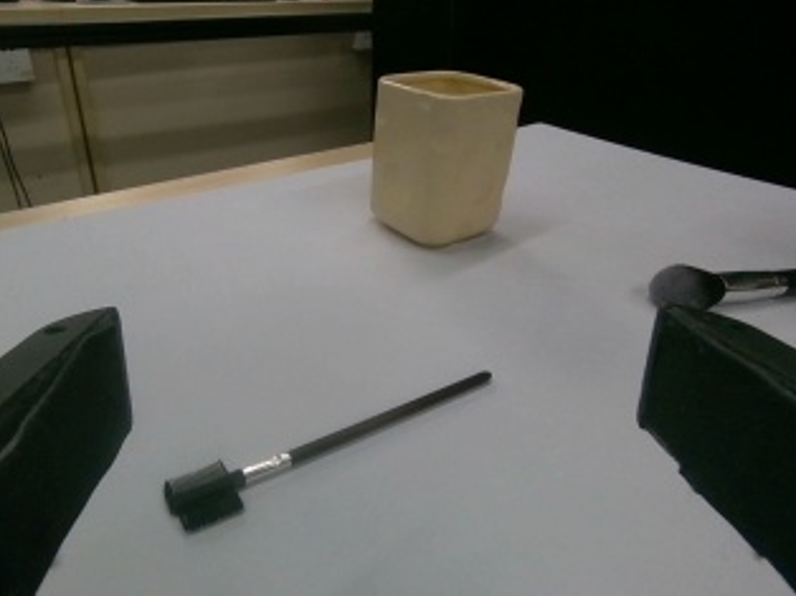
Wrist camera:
[request] I'd like to know the width of the cream square ceramic cup.
[reply] 3.8 inches
[request] Between the brush at [204, 500] and the cream square ceramic cup, what's closest to the camera?
[reply] the brush
[request] Give an estimate of the distance between the brush at [204, 500] and the cream square ceramic cup at [447, 112].
[reply] 10.5 inches
